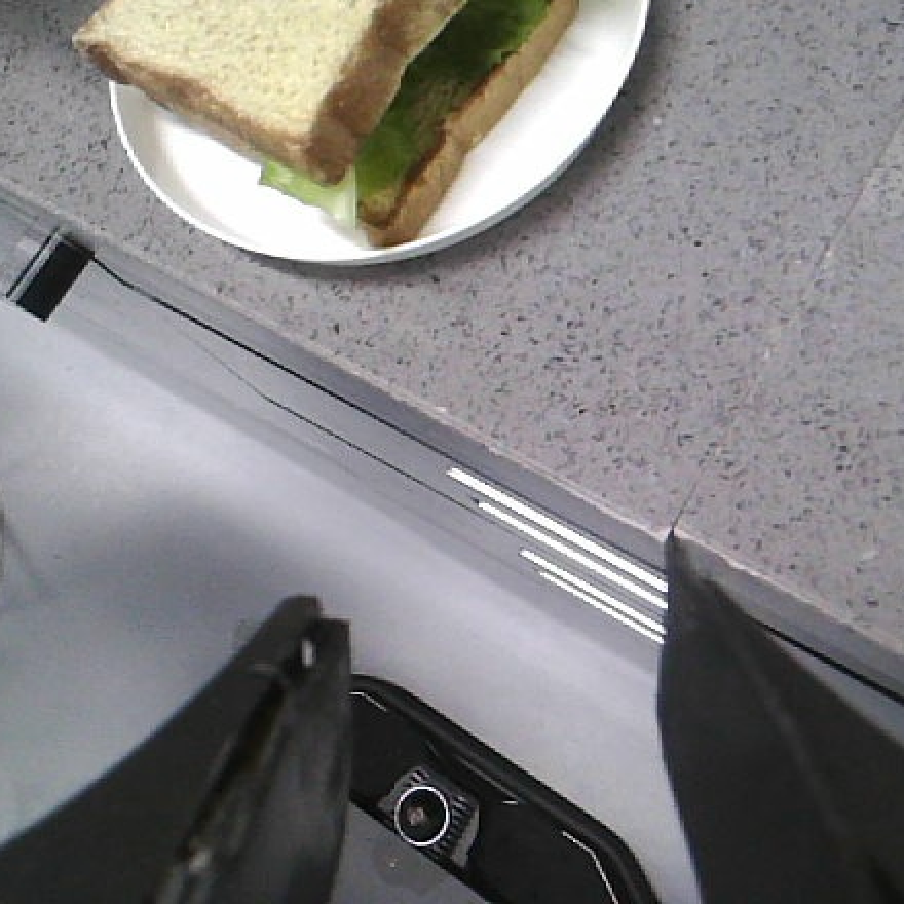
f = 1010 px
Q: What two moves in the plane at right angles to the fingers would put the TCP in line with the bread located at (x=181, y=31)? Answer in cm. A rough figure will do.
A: left: 9 / up: 6
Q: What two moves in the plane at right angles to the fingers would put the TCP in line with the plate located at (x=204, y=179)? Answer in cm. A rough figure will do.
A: left: 10 / up: 2
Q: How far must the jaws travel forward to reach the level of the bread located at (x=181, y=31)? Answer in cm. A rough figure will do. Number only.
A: 22
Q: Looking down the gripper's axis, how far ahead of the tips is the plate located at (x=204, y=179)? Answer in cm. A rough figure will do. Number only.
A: 24
